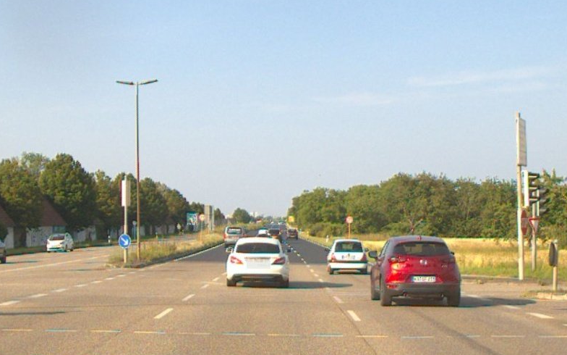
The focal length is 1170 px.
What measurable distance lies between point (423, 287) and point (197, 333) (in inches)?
287

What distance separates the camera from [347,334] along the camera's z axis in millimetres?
19433

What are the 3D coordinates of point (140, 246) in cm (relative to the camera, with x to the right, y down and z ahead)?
(-704, 325, 5715)

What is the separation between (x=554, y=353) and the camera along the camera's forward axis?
630 inches

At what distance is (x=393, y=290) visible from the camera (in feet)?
82.1

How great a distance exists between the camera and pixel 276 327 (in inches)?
809

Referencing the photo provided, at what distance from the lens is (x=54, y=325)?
20226 mm

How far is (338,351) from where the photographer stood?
1668 centimetres

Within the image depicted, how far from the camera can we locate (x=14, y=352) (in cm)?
1564

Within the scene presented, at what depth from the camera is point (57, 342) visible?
17.2 meters

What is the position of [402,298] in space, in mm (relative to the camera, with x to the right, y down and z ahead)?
(2564, 2494, 25243)

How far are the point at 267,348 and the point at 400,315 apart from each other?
7912 millimetres

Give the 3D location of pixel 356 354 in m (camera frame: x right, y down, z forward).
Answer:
(1.02, 2.33, 16.09)

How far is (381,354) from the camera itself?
52.8 ft
